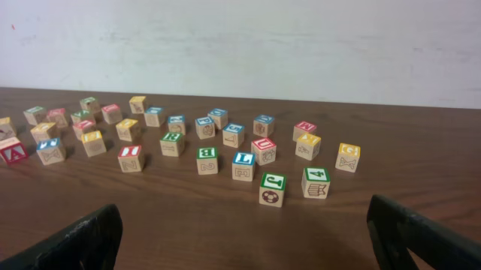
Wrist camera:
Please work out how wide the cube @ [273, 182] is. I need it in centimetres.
It measures about 3.0 centimetres.

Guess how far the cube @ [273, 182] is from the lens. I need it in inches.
Estimated at 12.3 inches.

